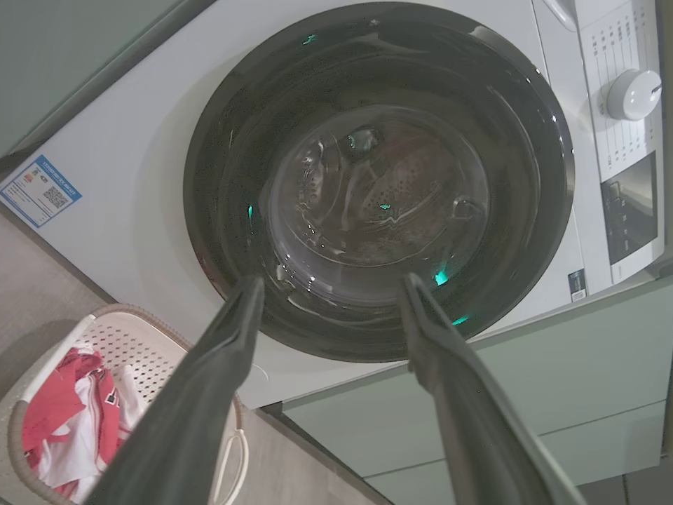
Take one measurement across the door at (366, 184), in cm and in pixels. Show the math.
True span ≈ 46.1 cm
Edges: (191, 240), (563, 122)
Span in pixels = √((563 - 191)² + (240 - 122)²) = 390 px
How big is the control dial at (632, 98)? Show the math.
True span ≈ 5.6 cm
Edges: (630, 121), (635, 68)
Span in pixels = √((635 - 630)² + (121 - 68)²) = 53 px
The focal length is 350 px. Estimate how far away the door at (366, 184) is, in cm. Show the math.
Depth = focal length × true span / span in pixels = 350 × 46.1 / 390 = 41.4 cm
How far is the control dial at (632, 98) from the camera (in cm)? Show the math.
Depth = focal length × true span / span in pixels = 350 × 5.6 / 53 = 37.0 cm
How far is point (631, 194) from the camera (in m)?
0.451
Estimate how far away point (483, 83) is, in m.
0.352
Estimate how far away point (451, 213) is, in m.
0.487
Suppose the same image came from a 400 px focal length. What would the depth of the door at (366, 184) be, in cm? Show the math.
Depth = focal length × true span / span in pixels = 400 × 46.1 / 390 = 47.3 cm
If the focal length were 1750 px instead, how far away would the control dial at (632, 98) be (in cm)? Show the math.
Depth = focal length × true span / span in pixels = 1750 × 5.6 / 53 = 184.9 cm
